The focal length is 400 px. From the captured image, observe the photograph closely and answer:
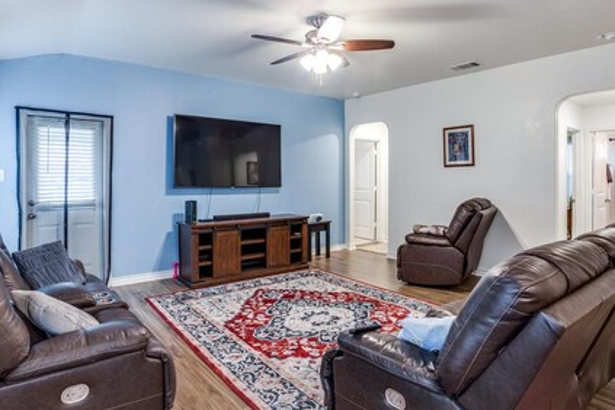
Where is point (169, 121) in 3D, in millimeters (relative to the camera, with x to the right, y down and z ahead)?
(-1716, -1047, 4839)

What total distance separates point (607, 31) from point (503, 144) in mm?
1563

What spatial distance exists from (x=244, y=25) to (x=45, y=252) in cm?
241

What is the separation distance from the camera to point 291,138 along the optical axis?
19.8ft

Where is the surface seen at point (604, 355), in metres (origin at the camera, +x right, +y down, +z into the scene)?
(1.47, 0.74, 2.07)

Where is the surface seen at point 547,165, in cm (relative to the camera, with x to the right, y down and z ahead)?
(267, -46, 448)

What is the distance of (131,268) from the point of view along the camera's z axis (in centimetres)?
468

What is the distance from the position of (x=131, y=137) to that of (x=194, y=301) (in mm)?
2068

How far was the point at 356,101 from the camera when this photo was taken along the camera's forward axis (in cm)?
655

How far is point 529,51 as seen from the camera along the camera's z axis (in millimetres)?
4143

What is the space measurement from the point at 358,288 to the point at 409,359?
9.60ft

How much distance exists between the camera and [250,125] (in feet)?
17.8

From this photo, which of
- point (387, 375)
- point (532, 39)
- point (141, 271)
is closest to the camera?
point (387, 375)

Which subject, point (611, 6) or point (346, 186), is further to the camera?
point (346, 186)

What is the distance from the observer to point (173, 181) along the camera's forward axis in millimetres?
4839

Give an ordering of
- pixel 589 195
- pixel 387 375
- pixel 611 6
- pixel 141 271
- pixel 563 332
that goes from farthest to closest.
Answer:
pixel 589 195, pixel 141 271, pixel 611 6, pixel 387 375, pixel 563 332

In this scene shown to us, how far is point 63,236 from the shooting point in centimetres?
421

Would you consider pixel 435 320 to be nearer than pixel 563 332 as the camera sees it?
No

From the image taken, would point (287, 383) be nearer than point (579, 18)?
Yes

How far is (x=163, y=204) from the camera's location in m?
4.86

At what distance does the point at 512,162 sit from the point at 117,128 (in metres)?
4.65

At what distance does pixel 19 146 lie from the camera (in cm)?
391

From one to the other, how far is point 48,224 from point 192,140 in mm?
1798
